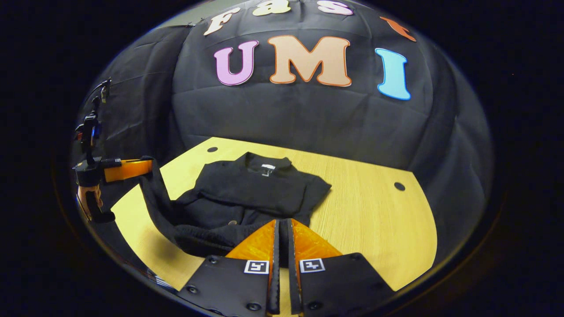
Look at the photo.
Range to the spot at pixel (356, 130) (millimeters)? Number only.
572

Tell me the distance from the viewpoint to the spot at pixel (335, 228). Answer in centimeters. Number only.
28.3

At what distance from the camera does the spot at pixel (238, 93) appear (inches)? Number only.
25.2

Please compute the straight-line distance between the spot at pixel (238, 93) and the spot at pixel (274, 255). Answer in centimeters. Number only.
79.7

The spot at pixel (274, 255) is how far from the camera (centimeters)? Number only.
8.2

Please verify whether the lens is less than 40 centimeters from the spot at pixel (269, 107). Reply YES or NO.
NO

